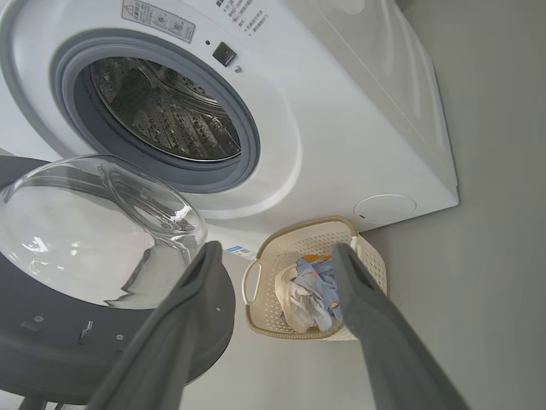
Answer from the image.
So is the spot at pixel (214,53) further from the camera than 200 millimetres, would you say?
yes
So is the spot at pixel (230,78) further from the camera than 580 millimetres, would you say?
no
So is the spot at pixel (325,87) further from the camera than 200 millimetres, would you say?
yes
So is the spot at pixel (483,17) further from the camera than 1000 millimetres, would you say?
no
So is the spot at pixel (422,312) further from the camera than 1100 millimetres, would you say?
no
So is the spot at pixel (219,191) further from the camera than 1000 millimetres, would you say?
no
distance camera the spot at pixel (244,182)
Tell me briefly.
It's roughly 544 millimetres from the lens.
What distance separates the spot at pixel (422,312) from the spot at pixel (244,182)? Tell me briefly.
I'd say 382 millimetres.
